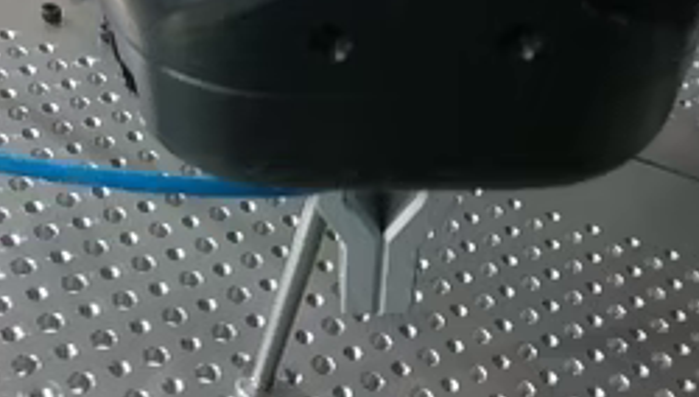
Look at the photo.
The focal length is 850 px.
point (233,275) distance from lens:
13.4 in
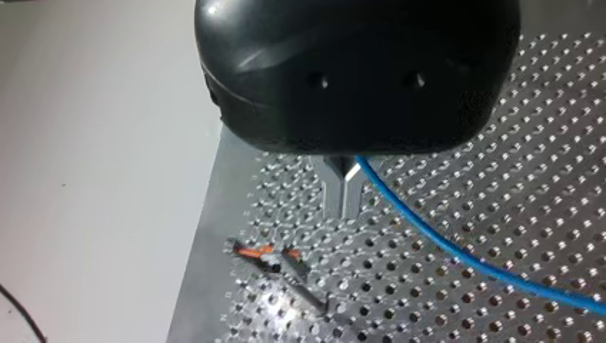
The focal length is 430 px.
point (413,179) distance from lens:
15.8 in
